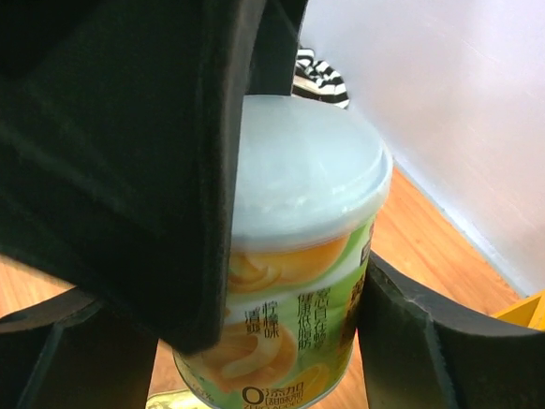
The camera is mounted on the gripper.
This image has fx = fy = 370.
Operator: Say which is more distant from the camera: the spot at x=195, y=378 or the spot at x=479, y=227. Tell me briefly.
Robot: The spot at x=479, y=227 is further away.
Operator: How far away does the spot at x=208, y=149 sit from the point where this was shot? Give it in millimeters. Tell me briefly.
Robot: That's 58 mm.
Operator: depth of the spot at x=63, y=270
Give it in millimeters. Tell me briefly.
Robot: I'd estimate 66 mm.
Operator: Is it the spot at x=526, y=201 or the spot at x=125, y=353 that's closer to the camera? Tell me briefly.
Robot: It's the spot at x=125, y=353.
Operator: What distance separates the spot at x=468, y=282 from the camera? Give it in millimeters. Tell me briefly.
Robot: Its depth is about 589 mm.
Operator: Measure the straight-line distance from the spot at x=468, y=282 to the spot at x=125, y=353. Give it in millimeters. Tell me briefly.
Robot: Roughly 615 mm.
